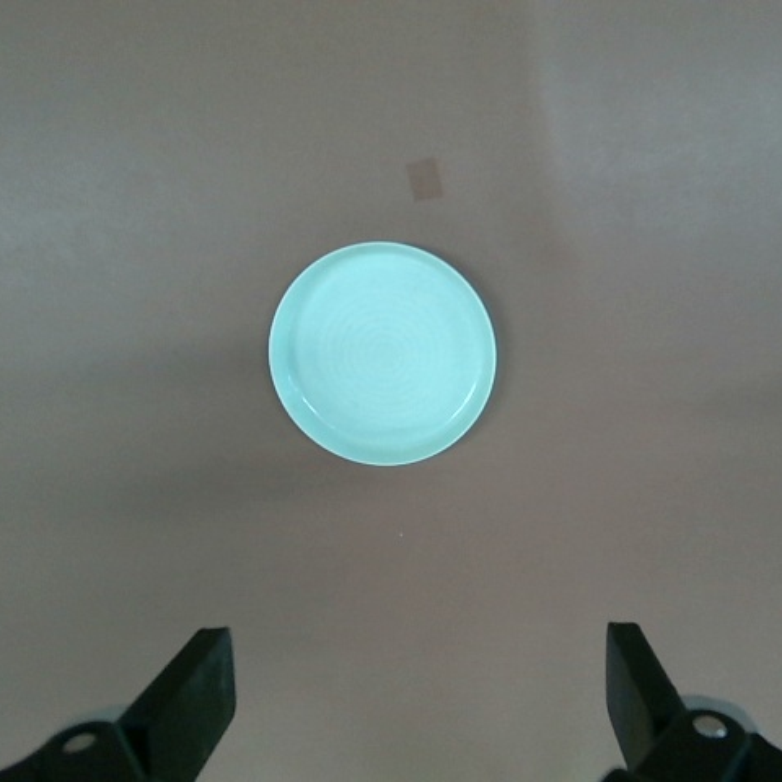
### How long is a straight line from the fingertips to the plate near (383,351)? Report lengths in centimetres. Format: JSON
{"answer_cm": 38.0}

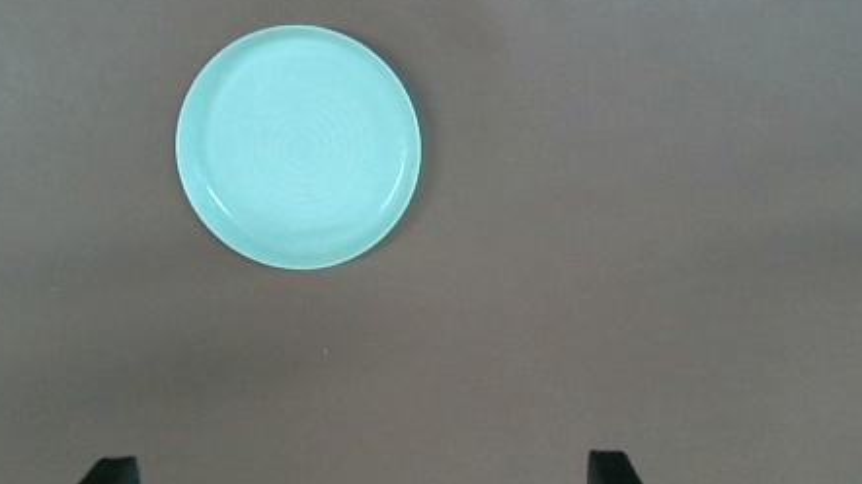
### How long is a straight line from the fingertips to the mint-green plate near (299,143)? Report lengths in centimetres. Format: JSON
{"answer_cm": 43.5}

